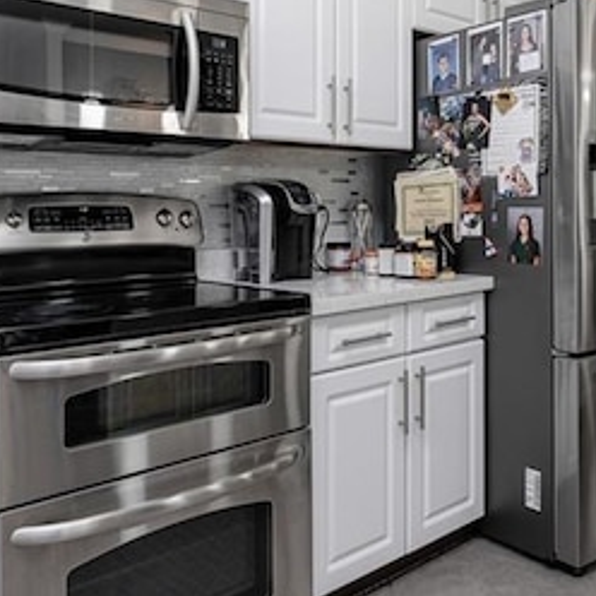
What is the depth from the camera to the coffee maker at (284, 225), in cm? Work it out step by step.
Edges: (277, 179), (277, 283)
True span across the line of sight ≈ 34.6 cm
Span in the image = 283 − 179 = 104 px
Focal length ≈ 740 px
Depth = focal length × true span ÷ span in the image = 740 × 34.6 ÷ 104 = 246.2 cm
